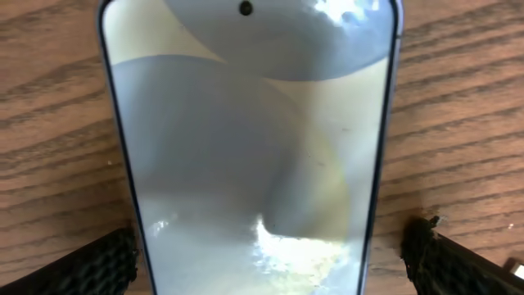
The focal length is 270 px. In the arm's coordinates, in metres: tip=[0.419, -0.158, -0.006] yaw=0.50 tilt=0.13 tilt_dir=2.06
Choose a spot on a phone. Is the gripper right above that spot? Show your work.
Phone: pixel (270, 262)
Where the gripper would land: (260, 242)
Gap right in the image ≈ 0.004 m
Gap up in the image ≈ -0.003 m
Image right, in the arm's axes = (cos(yaw), sin(yaw)) = (cos(0.50), sin(0.50)) = (0.878, 0.479)
Image up, in the arm's axes = (-sin(yaw), cos(yaw)) = (-0.479, 0.878)
Move = gap right * image right + gap up * image up = 0.004 * (0.878, 0.479) + (-0.003) * (-0.479, 0.878) = (0.005, -0.001) m
Goal = tip + move = (0.419, -0.158) + (0.005, -0.001) = (0.424, -0.159) m
Distance to move = sqrt(0.005^2 + (-0.001)^2) = 0.005 m
Lined up (within 0.02 m)? 0.005 < 0.02, so yes
